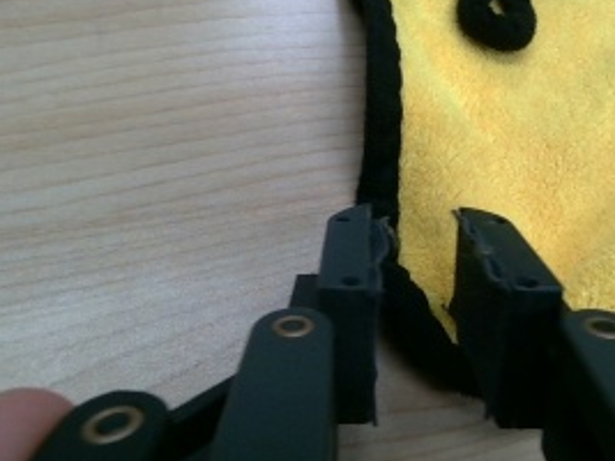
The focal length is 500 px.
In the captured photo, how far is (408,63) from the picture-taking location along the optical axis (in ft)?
0.444

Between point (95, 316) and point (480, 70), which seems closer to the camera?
point (95, 316)

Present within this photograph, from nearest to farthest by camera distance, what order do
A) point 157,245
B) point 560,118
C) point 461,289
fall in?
point 461,289 → point 157,245 → point 560,118

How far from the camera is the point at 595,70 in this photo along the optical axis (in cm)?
15.2

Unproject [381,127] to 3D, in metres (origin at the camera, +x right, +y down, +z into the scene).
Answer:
(0.018, -0.025, 0.119)

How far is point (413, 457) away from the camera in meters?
0.095

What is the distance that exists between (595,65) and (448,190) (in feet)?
0.283

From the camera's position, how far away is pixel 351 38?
0.491ft

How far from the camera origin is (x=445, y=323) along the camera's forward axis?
0.310 feet

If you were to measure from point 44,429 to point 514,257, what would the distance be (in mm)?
69

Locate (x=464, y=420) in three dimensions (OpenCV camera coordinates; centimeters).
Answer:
(3.3, 3.9, 9.9)

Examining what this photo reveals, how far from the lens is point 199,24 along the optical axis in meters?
0.145

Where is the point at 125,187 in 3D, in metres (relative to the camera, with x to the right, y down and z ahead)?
(-0.040, -0.009, 0.117)

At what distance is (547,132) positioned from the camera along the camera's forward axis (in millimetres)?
131

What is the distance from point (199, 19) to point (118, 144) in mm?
48

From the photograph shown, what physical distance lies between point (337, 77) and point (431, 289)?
0.237ft

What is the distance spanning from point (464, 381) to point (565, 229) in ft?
0.147

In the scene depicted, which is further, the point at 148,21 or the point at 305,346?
the point at 148,21

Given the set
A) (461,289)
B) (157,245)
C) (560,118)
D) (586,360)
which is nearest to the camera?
(586,360)

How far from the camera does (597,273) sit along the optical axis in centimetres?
10.2

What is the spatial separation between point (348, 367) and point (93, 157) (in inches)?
3.17

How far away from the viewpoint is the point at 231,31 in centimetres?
14.5

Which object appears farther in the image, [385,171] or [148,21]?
[148,21]
